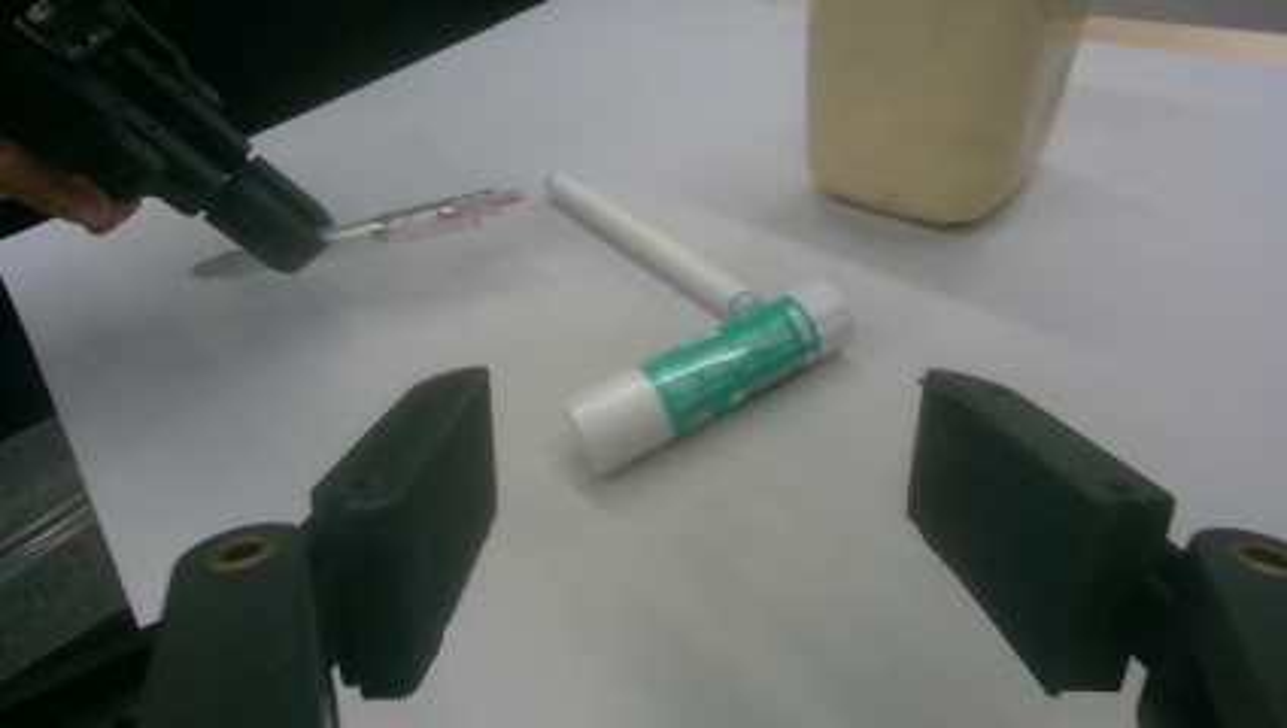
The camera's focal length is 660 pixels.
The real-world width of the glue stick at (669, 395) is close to one inch.
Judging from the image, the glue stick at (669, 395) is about four inches long.
